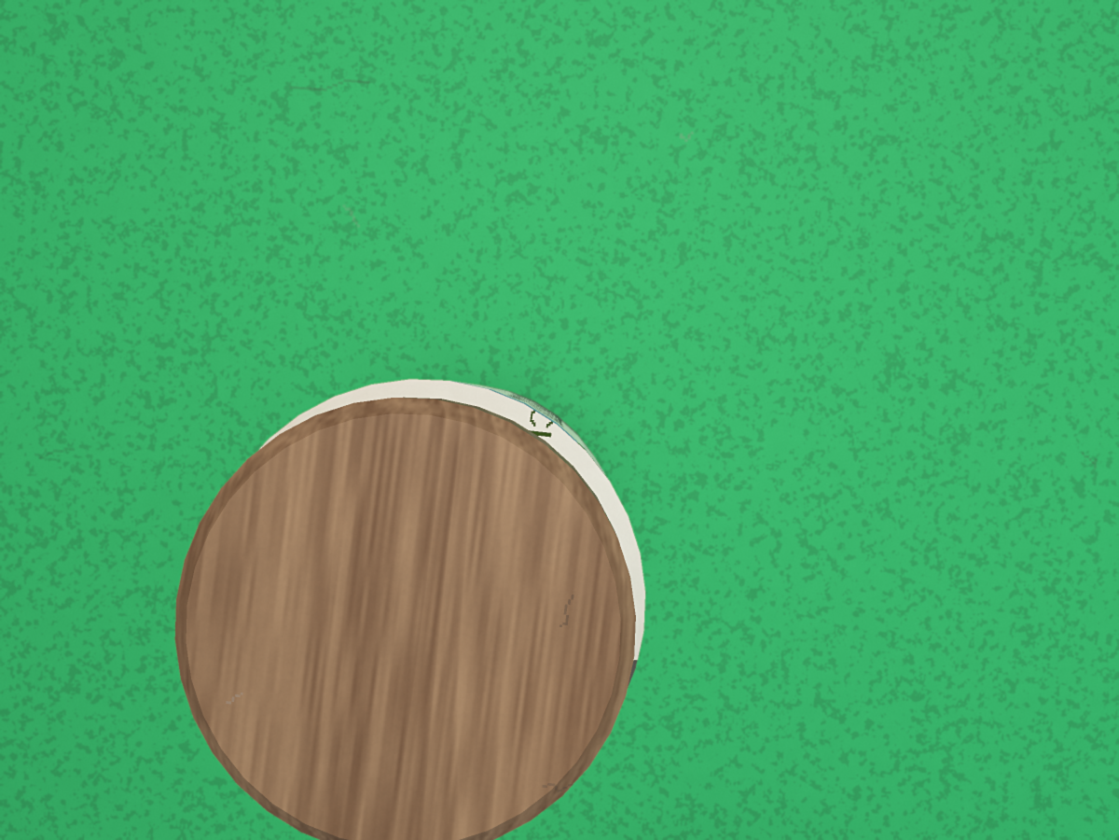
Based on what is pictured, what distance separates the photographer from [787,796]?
262 mm

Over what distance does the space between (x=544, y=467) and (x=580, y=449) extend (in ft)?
0.067

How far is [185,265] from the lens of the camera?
0.851 feet

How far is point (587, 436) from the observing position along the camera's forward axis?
26.0cm

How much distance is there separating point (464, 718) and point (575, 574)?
0.023 m

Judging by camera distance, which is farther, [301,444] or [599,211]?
[599,211]

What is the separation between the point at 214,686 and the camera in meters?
0.148

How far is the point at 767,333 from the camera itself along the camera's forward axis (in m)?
0.260

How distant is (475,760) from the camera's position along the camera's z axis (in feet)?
0.486

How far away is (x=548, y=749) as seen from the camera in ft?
0.486

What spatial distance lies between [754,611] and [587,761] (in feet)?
0.388

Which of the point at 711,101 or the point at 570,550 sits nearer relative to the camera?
the point at 570,550

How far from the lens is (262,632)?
0.485 feet

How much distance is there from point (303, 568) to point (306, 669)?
0.013m

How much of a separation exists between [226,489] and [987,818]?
19.4cm

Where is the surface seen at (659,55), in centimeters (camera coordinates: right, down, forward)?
(2.2, -7.9, 25.9)

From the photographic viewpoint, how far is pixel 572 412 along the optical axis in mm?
260

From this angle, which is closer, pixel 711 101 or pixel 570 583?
pixel 570 583

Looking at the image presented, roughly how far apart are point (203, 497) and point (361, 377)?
43 millimetres

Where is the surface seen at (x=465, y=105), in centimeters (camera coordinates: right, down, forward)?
(-2.0, -6.8, 25.9)

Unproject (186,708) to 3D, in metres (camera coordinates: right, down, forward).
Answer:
(-0.082, 0.063, 0.261)
